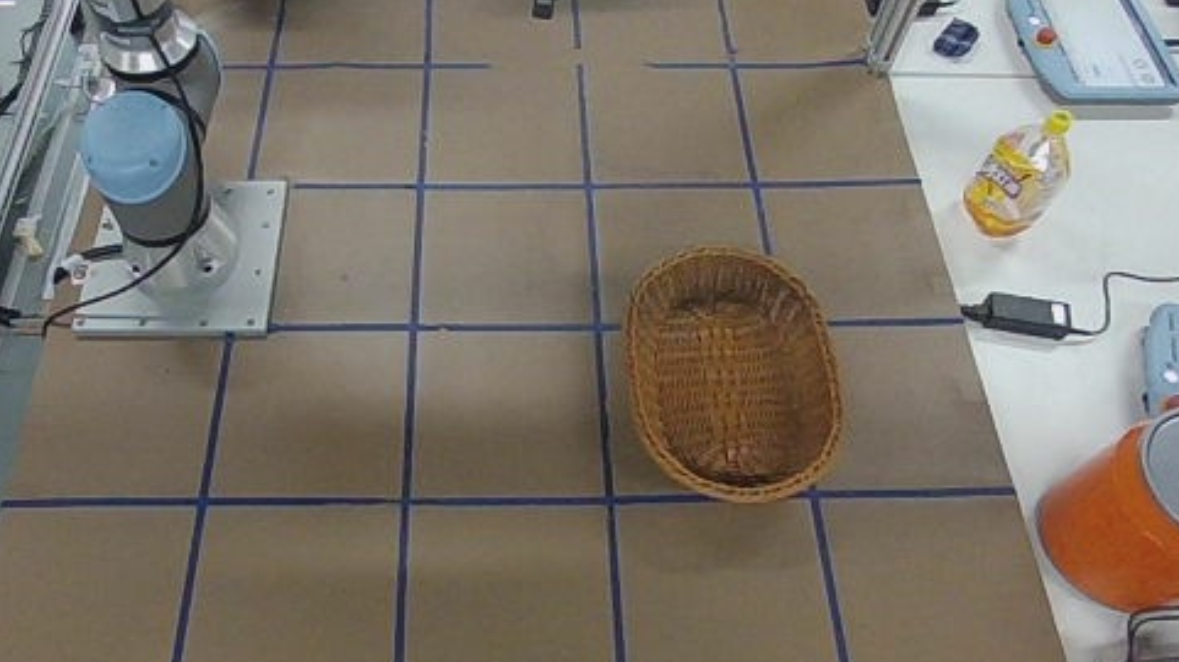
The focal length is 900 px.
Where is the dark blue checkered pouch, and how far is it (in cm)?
(957, 38), 152.4 cm
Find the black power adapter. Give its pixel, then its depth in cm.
(1042, 317), 125.5 cm
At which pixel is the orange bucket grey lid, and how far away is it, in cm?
(1175, 506), 91.6 cm
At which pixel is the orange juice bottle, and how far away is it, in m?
(1020, 170), 1.259 m
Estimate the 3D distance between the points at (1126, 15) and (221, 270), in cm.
156.4
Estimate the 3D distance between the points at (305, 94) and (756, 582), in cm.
96.6
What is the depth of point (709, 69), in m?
1.408
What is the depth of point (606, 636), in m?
0.982
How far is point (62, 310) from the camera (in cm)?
119.2
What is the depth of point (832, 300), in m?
1.195
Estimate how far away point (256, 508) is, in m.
1.059
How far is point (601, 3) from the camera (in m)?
1.493
